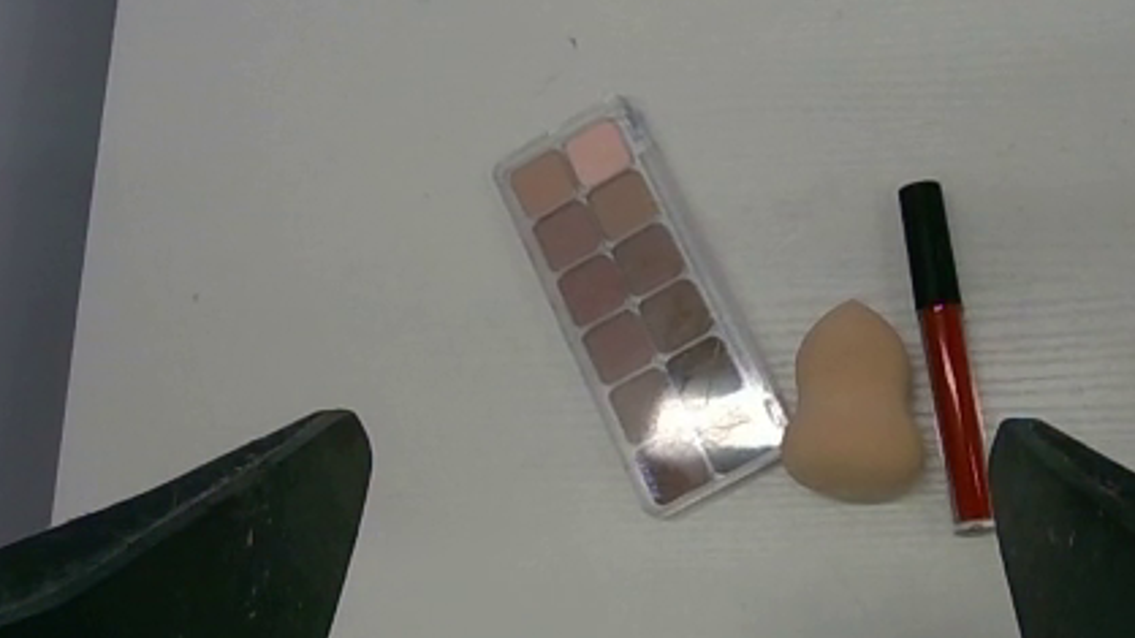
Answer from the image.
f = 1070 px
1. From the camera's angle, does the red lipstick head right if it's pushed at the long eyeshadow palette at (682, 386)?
no
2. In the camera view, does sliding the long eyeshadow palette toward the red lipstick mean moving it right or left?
right
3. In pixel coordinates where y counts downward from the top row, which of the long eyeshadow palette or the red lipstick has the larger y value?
the long eyeshadow palette
